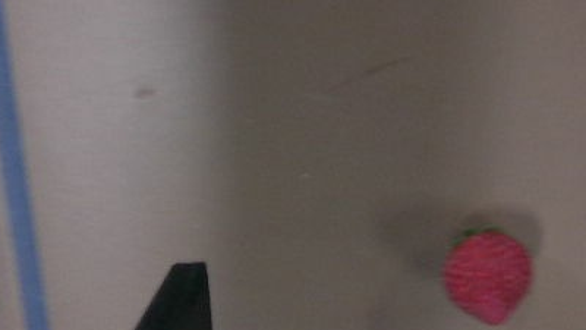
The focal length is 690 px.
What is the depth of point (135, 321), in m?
0.283
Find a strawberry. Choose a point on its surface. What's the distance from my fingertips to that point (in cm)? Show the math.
Where the fingertips would meet: at (411, 282), depth ≈ 15.9 cm
Strawberry: at (487, 272), depth ≈ 25.0 cm
Ahead = object depth − fingertip depth = 25.0 − 15.9 = 9.1 cm
Right of the fingertips ≈ 3.4 cm
Down from the fingertips ≈ 1.8 cm
Distance = √(ahead² + right² + down²) = √(9.1² + 3.4² + 1.8²) = 9.9 cm
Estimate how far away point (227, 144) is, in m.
0.247
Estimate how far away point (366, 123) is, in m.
0.239
